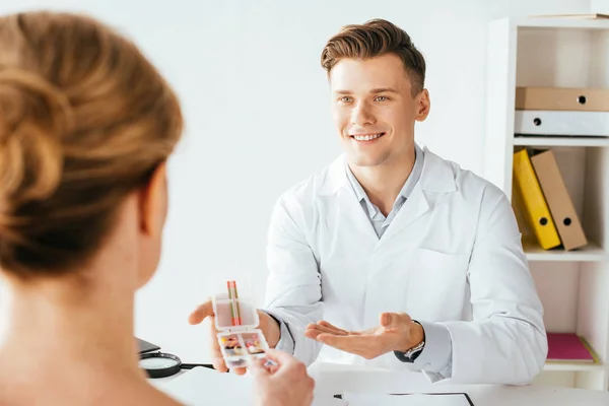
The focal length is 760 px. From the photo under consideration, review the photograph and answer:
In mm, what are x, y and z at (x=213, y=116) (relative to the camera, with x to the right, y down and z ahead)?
(-335, -320, 2795)

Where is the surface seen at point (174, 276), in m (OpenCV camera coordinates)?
(-0.50, 0.28, 2.90)

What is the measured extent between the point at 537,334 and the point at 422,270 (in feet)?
1.21

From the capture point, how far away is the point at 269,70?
9.02 ft

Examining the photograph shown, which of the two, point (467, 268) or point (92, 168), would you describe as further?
point (467, 268)

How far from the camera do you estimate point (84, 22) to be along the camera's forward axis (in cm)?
68

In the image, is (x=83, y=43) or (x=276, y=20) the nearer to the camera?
(x=83, y=43)

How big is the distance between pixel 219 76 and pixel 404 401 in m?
1.68

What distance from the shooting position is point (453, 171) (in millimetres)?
2092

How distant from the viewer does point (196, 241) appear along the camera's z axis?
113 inches

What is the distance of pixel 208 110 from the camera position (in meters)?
2.79

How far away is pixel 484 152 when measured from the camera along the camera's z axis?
2725mm

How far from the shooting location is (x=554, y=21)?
7.88ft

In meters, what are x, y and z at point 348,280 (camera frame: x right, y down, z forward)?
(0.12, 0.20, 2.00)

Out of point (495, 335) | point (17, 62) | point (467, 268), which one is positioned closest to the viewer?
point (17, 62)

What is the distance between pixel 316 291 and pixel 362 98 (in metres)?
0.53

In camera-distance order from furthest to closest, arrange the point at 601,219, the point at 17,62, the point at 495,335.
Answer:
the point at 601,219 → the point at 495,335 → the point at 17,62

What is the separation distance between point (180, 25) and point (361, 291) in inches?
51.0

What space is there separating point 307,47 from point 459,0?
561mm

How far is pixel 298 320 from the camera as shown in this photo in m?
1.81

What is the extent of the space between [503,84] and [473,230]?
0.72 m

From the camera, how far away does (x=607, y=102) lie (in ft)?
8.05
